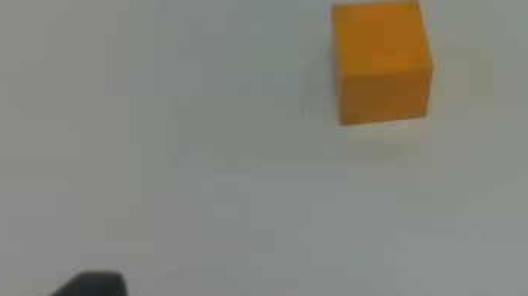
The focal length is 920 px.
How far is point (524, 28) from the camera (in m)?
0.464
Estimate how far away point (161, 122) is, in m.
0.424
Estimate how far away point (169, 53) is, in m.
0.447
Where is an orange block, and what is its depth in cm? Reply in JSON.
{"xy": [384, 61], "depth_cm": 39.5}
